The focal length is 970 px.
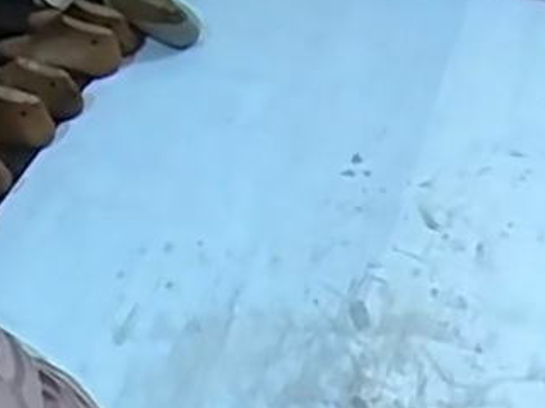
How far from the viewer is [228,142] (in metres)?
0.948

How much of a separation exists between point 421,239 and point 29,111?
397 millimetres

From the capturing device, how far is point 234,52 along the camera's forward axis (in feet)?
3.470

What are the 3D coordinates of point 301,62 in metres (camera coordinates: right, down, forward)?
(0.031, -0.150, 1.018)

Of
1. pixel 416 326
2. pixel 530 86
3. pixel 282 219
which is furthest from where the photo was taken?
pixel 530 86

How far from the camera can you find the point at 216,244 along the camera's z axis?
0.857 metres

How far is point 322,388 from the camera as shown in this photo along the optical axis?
765mm

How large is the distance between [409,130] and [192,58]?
0.261 meters

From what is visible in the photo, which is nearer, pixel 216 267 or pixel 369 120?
pixel 216 267

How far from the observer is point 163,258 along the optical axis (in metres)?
0.849

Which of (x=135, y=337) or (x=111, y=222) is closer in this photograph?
(x=135, y=337)

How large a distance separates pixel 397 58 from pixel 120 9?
30.1cm

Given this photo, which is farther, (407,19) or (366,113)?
(407,19)

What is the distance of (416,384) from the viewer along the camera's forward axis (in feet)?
2.483

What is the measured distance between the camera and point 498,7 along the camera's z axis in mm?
1089

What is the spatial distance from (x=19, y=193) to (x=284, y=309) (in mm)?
284

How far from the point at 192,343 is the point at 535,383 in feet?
0.907

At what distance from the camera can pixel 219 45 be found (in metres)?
1.062

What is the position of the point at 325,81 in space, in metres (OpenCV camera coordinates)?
(0.053, -0.124, 0.970)

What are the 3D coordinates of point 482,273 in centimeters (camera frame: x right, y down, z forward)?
(18.1, 6.0, 82.8)

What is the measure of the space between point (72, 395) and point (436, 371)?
0.285 m

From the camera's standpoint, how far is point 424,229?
2.848 ft

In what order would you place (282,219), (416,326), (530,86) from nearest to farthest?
(416,326) → (282,219) → (530,86)
